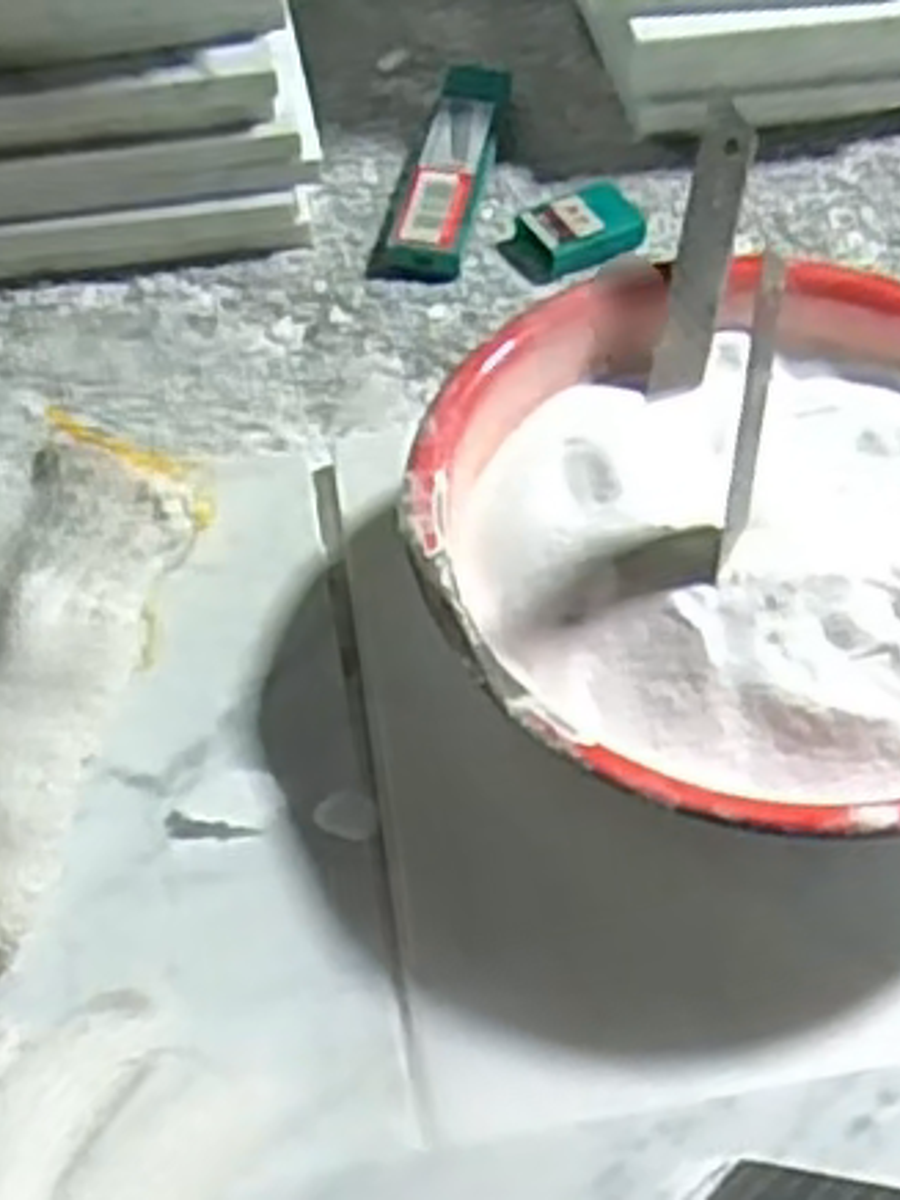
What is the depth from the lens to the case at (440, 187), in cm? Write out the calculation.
Edge pixels: (478, 65), (409, 281)
Physical size parallel to the image plane ≈ 7.4 cm
Apparent size = √((478 − 409)² + (281 − 65)²) = 227 px
Focal length ≈ 1630 px
Distance = focal length × physical size / apparent size = 1630 × 7.4 / 227 = 53.1 cm
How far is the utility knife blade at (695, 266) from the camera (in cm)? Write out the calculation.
Edge pixels: (732, 103), (669, 396)
Physical size parallel to the image plane ≈ 7.6 cm
Apparent size = √((732 − 669)² + (396 − 103)²) = 300 px
Distance = focal length × physical size / apparent size = 1630 × 7.6 / 300 = 41.3 cm
